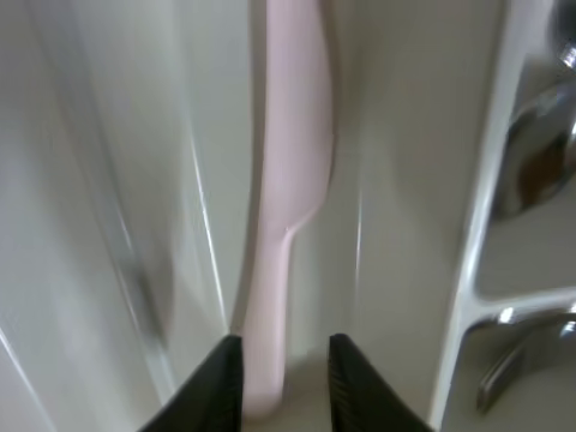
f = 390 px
**Which horizontal and vertical shift centers the end effector on the pink utensil handle at pixel <294, 143>?
1) right by 0.002 metres, down by 0.038 metres 2) right by 0.002 metres, up by 0.038 metres**
2

**how far forward along the gripper's axis is the pink utensil handle at pixel <294, 143> relative to the finger tips
1) 0.026 metres 2) 0.018 metres 3) 0.052 metres 4) 0.037 metres**
3

